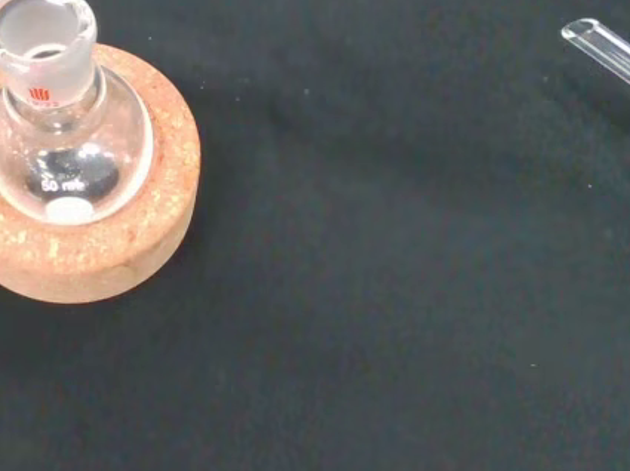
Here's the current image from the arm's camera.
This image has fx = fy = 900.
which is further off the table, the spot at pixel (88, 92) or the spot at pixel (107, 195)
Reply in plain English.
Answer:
Of the spot at pixel (88, 92) and the spot at pixel (107, 195), the spot at pixel (88, 92) is higher.
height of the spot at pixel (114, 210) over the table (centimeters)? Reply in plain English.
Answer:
Relative to the table, the height of the spot at pixel (114, 210) is 3.0 cm.
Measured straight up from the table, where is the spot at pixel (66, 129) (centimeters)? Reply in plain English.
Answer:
Measured up from the table, the spot at pixel (66, 129) is at 5.9 cm.
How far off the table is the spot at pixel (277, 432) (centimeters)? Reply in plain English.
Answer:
The spot at pixel (277, 432) is 0.0 cm above the table.
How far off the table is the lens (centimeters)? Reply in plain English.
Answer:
The lens's height over the table is 27.5 cm.
